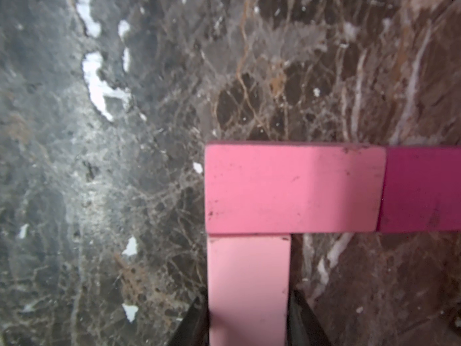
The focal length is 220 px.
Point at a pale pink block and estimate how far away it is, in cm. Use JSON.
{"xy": [249, 265], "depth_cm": 8.0}
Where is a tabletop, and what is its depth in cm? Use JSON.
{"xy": [53, 176], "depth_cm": 8.3}
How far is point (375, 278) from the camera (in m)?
0.101
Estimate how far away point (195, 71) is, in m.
0.079
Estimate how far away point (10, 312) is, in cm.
9.2
